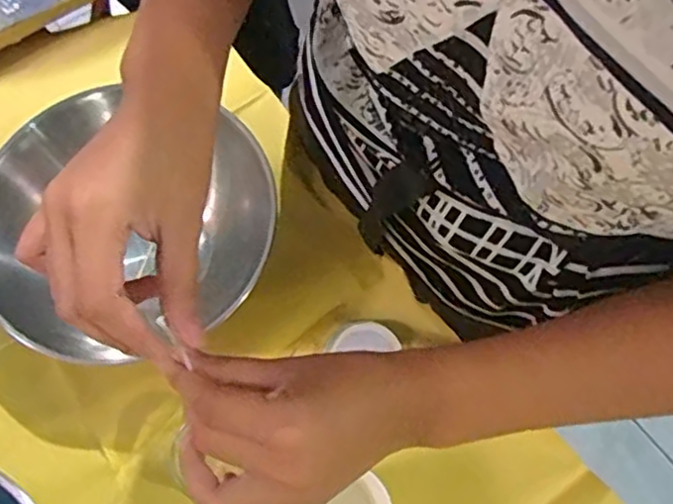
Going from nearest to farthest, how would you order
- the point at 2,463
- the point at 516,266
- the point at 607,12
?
the point at 607,12
the point at 516,266
the point at 2,463

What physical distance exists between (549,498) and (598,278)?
0.258m

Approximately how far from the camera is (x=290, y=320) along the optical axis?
0.587 meters

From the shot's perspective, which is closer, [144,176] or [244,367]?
[144,176]

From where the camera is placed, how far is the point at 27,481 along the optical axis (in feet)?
1.783

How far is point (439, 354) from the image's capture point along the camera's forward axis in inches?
13.58

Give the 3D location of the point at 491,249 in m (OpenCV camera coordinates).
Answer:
(0.087, -0.002, 0.378)

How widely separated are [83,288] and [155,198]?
0.157 ft

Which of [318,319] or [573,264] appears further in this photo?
[318,319]

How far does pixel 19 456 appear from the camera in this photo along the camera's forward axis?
1.806 ft

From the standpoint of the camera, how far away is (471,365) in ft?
1.118

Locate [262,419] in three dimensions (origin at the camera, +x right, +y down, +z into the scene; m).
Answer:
(-0.033, 0.075, 0.298)

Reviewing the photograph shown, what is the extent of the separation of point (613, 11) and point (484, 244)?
0.194m

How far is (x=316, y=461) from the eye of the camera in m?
0.306

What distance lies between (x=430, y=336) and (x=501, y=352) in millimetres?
239

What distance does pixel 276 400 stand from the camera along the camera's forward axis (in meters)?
0.302

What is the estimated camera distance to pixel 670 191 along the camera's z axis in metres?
0.220

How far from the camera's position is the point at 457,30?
241 mm

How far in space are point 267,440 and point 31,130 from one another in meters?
0.400

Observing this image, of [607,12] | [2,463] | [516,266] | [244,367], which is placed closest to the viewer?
[607,12]

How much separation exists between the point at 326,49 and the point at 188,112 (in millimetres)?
130

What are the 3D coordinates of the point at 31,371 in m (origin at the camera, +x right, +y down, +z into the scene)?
(-0.264, 0.104, 0.575)

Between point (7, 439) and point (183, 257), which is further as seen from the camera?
point (7, 439)
